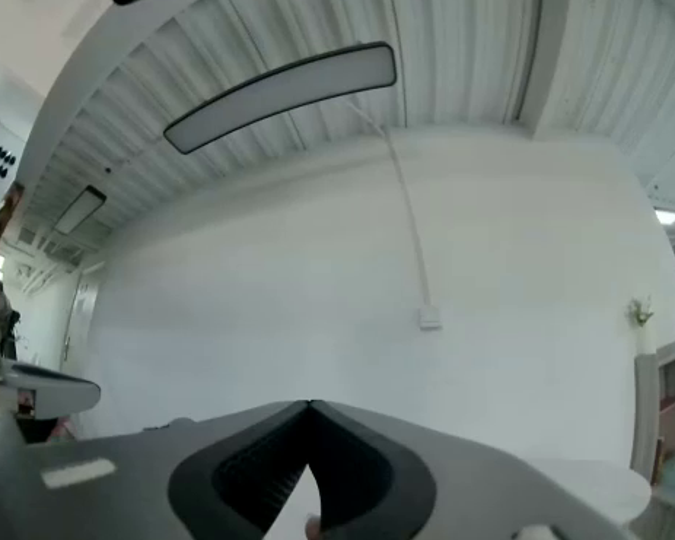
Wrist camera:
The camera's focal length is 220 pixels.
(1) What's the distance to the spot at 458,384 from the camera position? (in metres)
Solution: About 0.725 m from the camera.
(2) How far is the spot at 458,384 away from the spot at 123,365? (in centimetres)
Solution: approx 212.8 cm
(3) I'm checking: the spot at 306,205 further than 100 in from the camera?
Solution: no
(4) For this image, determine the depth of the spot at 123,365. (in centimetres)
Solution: Somewhere near 110.3 cm.
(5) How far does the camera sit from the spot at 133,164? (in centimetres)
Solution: Somewhere near 128.8 cm.
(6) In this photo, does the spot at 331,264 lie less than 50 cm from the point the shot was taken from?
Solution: no
